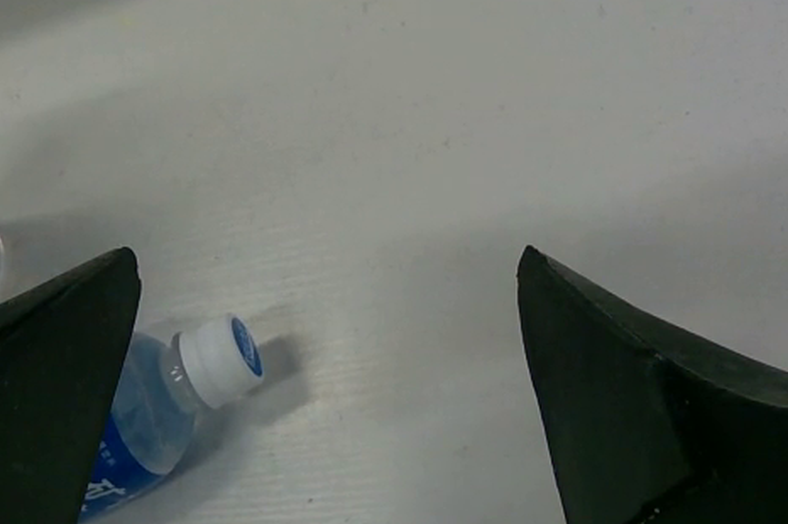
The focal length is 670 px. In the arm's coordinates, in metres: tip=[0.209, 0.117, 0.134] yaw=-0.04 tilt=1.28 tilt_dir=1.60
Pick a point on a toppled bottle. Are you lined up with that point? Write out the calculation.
Toppled bottle: pixel (158, 403)
Spot straight below the gripper: (417, 357)
Error right in the picture ≈ -0.089 m
Error up in the picture ≈ -0.020 m
Picture right, in the arm's axes = (cos(yaw), sin(yaw)) = (cos(-0.04), sin(-0.04)) = (0.999, -0.040)
Picture up, in the arm's axes = (-sin(yaw), cos(yaw)) = (0.040, 0.999)
Move = error right × picture right + error up × picture up = -0.089 × (0.999, -0.040) + (-0.020) × (0.040, 0.999) = (-0.090, -0.016) m
Goal = tip + move = (0.209, 0.117) + (-0.090, -0.016) = (0.119, 0.101) m
Distance to move = √((-0.090)² + (-0.016)²) = 0.091 m
Lined up (within 0.02 m)? 0.091 ≥ 0.02, so no
